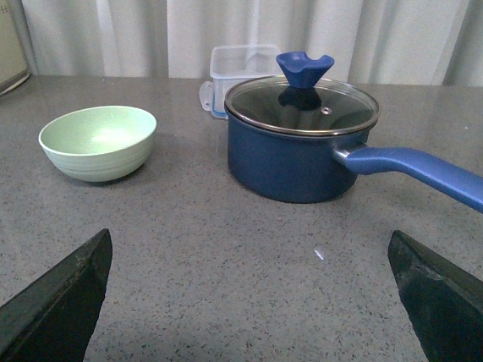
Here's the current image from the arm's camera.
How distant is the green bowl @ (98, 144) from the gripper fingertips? ~389mm
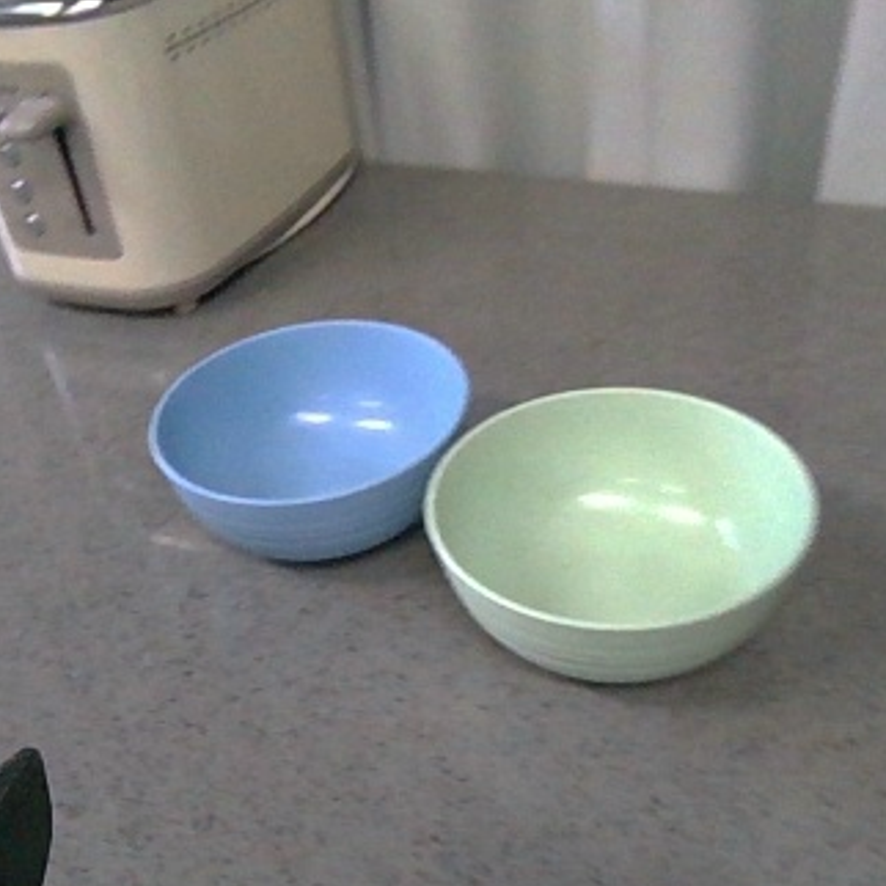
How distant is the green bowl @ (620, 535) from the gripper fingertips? ~350mm
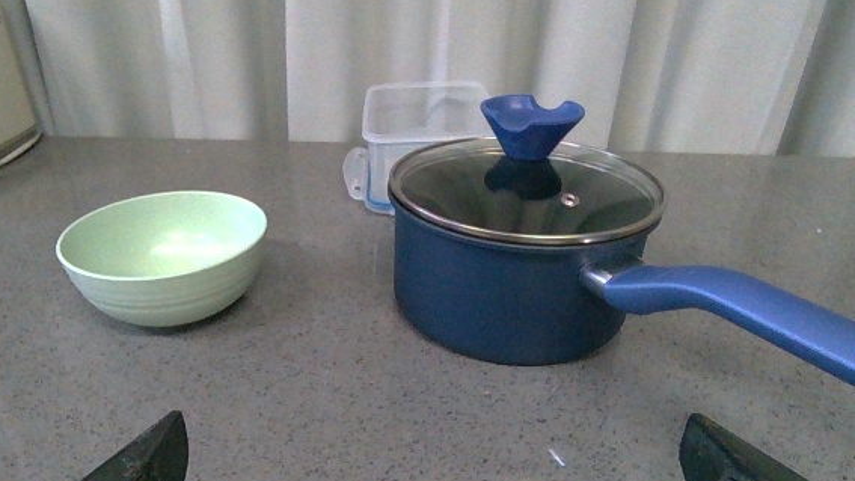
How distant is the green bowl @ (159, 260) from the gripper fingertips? ~388mm
